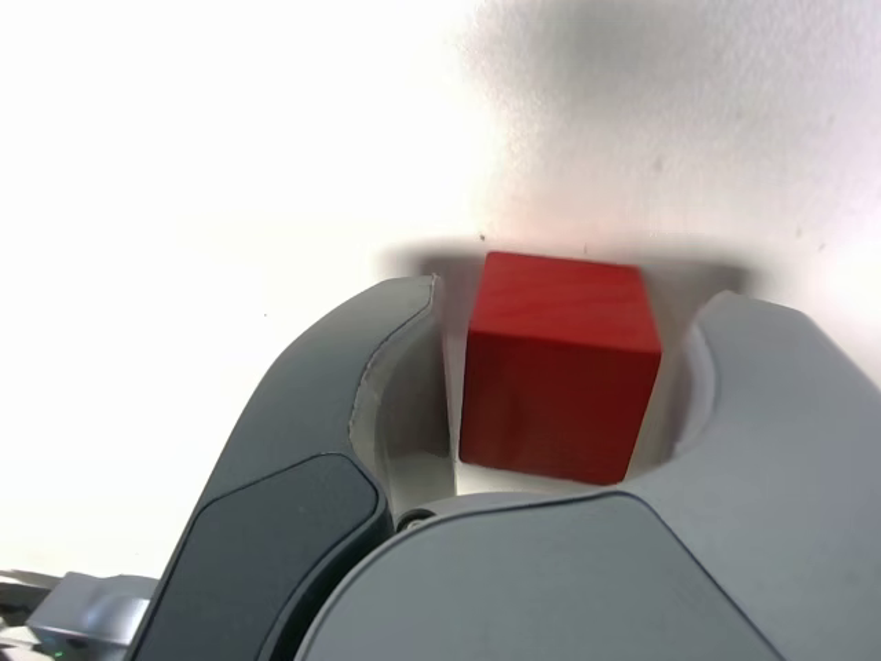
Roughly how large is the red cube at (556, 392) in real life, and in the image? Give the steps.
Physical span ≈ 5.4 cm
Edges: (544, 474), (577, 260)
Apparent span = √((577 − 544)² + (474 − 260)²) = 217 px
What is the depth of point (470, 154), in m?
0.130
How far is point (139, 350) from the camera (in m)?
0.189
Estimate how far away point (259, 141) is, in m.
0.138
